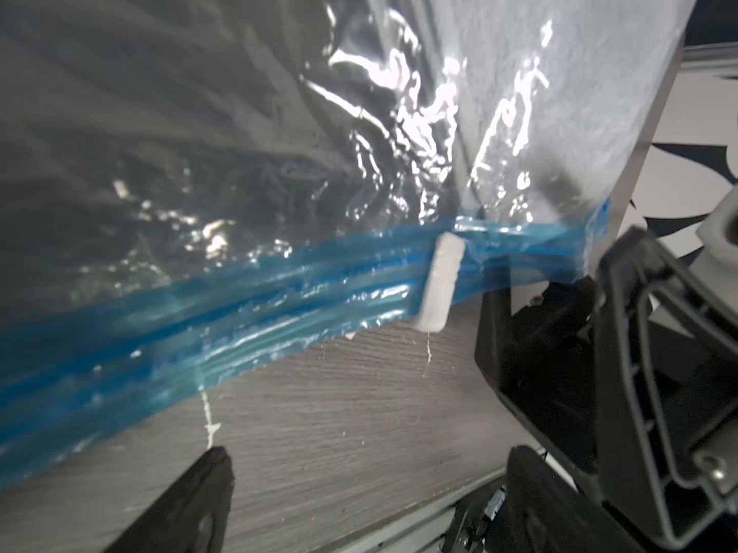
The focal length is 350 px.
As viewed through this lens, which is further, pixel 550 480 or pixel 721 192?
pixel 721 192

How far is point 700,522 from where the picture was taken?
10.3 cm

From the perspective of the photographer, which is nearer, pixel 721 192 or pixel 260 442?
pixel 260 442

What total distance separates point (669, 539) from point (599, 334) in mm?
57

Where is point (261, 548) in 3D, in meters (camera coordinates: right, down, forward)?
(-0.049, 0.117, 0.158)

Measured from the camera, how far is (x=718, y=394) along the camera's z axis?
0.358 ft

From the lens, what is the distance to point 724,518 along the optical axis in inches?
4.20

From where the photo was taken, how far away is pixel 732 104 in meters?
0.63

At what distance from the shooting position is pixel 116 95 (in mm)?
78

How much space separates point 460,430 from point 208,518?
26.8 centimetres

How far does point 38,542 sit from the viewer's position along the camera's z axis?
0.298 feet

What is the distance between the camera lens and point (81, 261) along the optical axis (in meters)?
0.08

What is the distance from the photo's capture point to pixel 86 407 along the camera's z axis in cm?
9.0

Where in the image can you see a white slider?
[440, 280]

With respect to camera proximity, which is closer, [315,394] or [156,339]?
[156,339]

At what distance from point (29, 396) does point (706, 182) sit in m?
0.90

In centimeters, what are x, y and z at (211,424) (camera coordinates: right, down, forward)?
(-5.6, 4.9, 12.1)
